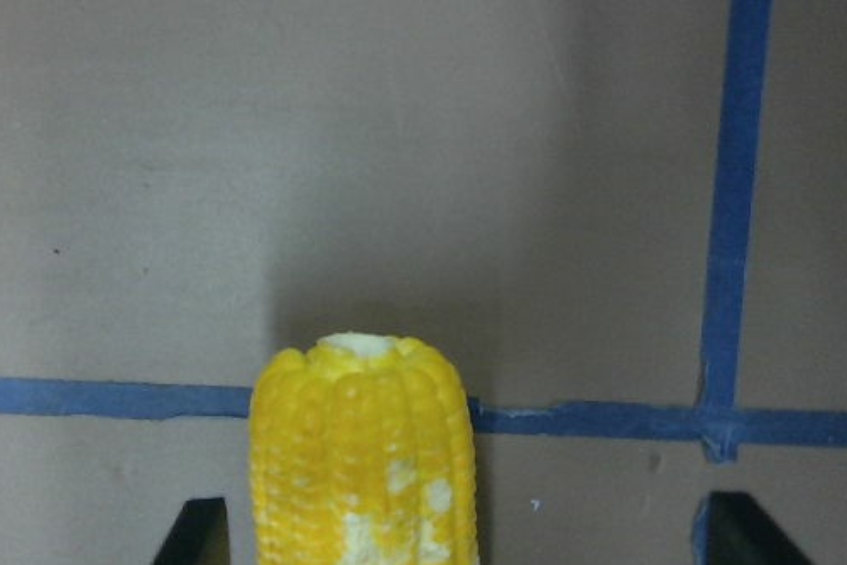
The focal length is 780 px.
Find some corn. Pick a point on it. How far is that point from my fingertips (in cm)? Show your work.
Where the fingertips would meet: at (461, 514), depth ~ 16.0 cm
Corn: at (359, 423), depth ~ 15.9 cm
Ahead = object depth - fingertip depth = 15.9 - 16.0 = -0.1 cm
Right of the fingertips ~ -2.1 cm
Down from the fingertips ~ -1.9 cm
Straight-line distance = sqrt(ahead**2 + right**2 + down**2) = sqrt((-0.1)**2 + (-2.1)**2 + (-1.9)**2) = 2.8 cm
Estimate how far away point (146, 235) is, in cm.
20.0
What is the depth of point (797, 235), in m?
0.197
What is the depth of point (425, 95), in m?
0.194
